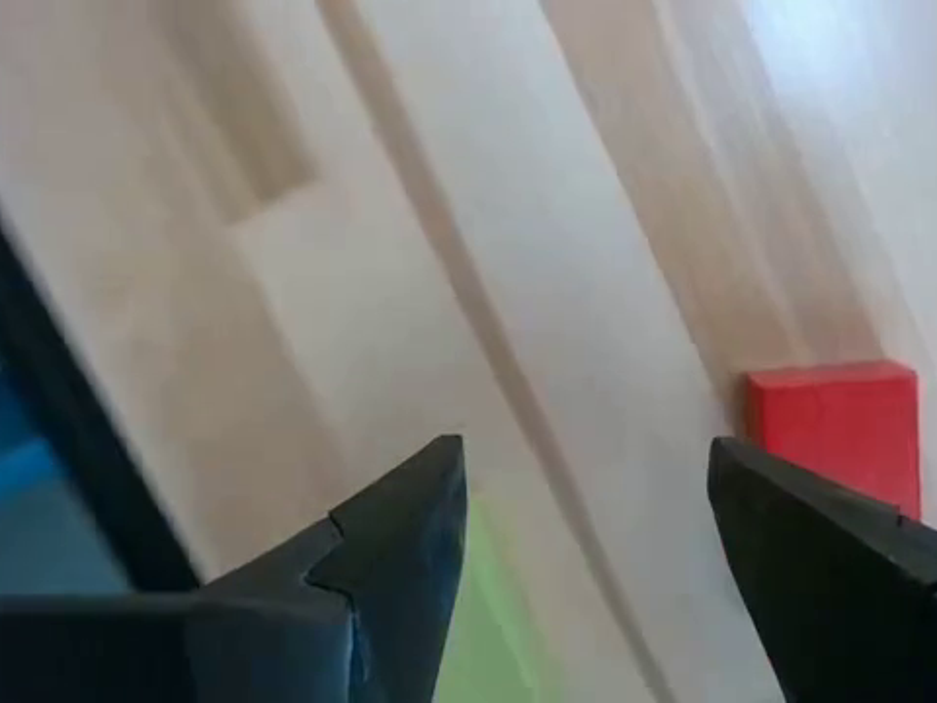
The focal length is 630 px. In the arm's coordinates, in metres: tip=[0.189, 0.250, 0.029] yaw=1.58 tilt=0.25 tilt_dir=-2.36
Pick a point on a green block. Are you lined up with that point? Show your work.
Green block: pixel (477, 584)
Where the gripper would land: (616, 413)
Error right in the picture: about -0.031 m
Error up in the picture: about -0.042 m
Picture right, in the arm's axes = (cos(yaw), sin(yaw)) = (cos(1.58), sin(1.58)) = (-0.009, 1.000)
Picture up, in the arm's axes = (-sin(yaw), cos(yaw)) = (-1.000, -0.009)
Move = error right * picture right + error up * picture up = -0.031 * (-0.009, 1.000) + (-0.042) * (-1.000, -0.009) = (0.042, -0.031) m
New position = tip + move = (0.189, 0.250) + (0.042, -0.031) = (0.231, 0.219) m
Length of the move = sqrt(0.042^2 + (-0.031)^2) = 0.052 m
Lined up (within 0.02 m)? 0.052 >= 0.02, so no
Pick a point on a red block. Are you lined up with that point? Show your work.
Red block: pixel (836, 430)
Where the gripper would land: (616, 413)
Error right in the picture: about 0.044 m
Error up in the picture: about 0.003 m
Picture right, in the arm's axes = (cos(yaw), sin(yaw)) = (cos(1.58), sin(1.58)) = (-0.009, 1.000)
Picture up, in the arm's axes = (-sin(yaw), cos(yaw)) = (-1.000, -0.009)
Move = error right * picture right + error up * picture up = 0.044 * (-0.009, 1.000) + 0.003 * (-1.000, -0.009) = (-0.003, 0.044) m
New position = tip + move = (0.189, 0.250) + (-0.003, 0.044) = (0.186, 0.294) m
Length of the move = sqrt((-0.003)^2 + 0.044^2) = 0.044 m
Lined up (within 0.02 m)? 0.044 >= 0.02, so no
